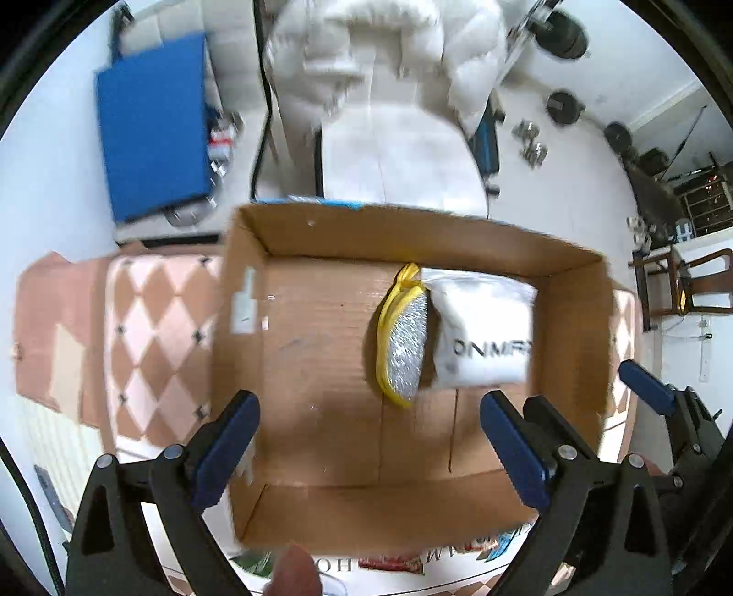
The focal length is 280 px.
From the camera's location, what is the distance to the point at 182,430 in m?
0.26

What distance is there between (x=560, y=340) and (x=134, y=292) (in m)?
0.52

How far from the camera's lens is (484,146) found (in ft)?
3.43

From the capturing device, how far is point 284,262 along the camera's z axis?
277 millimetres

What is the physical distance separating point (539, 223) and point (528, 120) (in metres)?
0.80

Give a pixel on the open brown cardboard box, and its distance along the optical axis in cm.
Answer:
[321,367], 27.9 cm

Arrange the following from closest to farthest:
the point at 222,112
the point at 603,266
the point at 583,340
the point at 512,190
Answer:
the point at 603,266, the point at 583,340, the point at 222,112, the point at 512,190

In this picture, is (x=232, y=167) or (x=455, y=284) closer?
(x=455, y=284)

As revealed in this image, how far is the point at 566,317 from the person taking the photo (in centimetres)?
25.7

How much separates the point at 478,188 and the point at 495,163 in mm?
601

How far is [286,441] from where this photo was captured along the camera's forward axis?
0.27m

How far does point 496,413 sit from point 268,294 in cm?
24.1

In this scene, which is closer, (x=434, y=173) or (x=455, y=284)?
(x=455, y=284)

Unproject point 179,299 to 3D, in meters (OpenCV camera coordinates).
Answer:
(-0.218, -0.014, 0.271)

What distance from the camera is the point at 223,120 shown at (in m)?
0.57

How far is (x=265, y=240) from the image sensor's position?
0.766 feet

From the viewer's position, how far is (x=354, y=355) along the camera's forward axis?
11.20 inches

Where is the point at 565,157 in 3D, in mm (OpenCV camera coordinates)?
(1265, -989, 1277)
